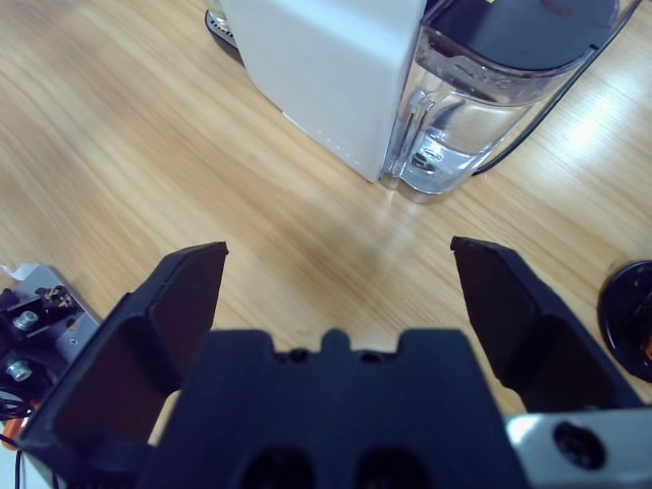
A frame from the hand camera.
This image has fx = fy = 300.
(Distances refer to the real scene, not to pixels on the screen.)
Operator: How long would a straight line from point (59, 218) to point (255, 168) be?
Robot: 20.5 centimeters
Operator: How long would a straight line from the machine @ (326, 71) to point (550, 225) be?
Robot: 24.6 centimeters
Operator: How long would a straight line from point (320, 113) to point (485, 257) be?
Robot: 21.4 centimeters
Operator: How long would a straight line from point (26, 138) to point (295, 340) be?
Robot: 37.6 centimeters
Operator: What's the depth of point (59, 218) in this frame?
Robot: 30.3 centimeters
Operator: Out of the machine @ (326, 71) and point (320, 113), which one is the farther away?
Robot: point (320, 113)
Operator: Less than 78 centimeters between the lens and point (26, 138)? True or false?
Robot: true
